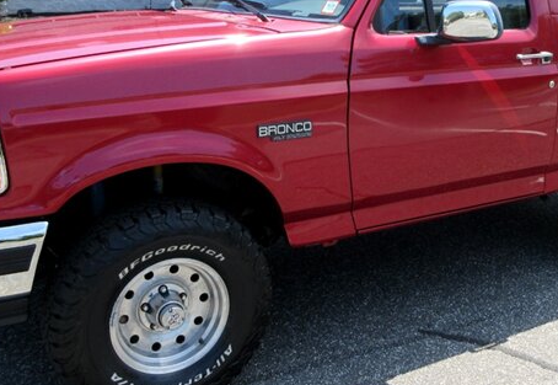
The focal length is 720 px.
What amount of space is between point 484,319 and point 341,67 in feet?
5.17

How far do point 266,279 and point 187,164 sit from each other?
58 centimetres

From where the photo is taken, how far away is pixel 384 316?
3736 mm

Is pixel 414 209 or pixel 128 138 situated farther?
pixel 414 209

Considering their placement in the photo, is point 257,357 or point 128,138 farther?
point 257,357

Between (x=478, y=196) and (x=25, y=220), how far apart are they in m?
2.14

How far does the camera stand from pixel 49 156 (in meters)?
2.59

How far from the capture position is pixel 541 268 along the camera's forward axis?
427cm

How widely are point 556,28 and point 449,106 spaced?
841 millimetres

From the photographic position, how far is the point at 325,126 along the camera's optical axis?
118 inches

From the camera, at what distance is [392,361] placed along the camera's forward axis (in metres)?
3.30

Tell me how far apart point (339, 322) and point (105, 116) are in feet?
5.53

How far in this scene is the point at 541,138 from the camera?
12.1 ft

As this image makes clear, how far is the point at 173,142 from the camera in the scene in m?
2.72

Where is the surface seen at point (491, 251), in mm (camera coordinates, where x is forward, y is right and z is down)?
(4563, 1368, 383)

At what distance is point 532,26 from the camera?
3.56m

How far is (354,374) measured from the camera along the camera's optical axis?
3204 millimetres

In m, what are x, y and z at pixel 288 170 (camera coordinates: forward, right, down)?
(2.99, 0.04, -0.09)

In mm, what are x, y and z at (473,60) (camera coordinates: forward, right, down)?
(3339, 926, -626)

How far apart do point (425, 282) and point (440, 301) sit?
0.83ft

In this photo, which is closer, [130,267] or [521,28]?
[130,267]
